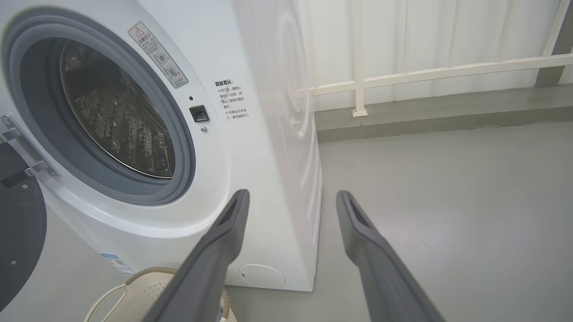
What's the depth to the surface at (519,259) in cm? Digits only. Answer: 46.1
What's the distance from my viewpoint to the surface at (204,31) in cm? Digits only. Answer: 21.9
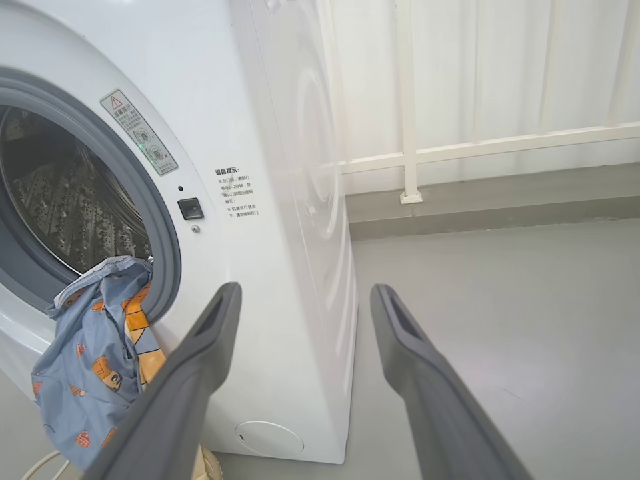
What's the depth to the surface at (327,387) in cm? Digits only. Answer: 40.9
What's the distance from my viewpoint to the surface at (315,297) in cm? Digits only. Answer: 37.8
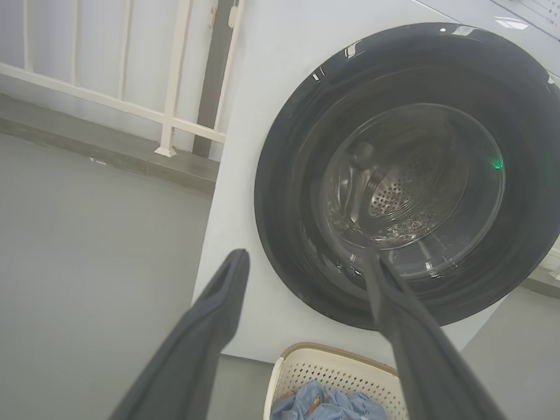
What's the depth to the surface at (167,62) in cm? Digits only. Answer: 110.6
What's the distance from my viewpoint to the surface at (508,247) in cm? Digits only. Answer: 42.7
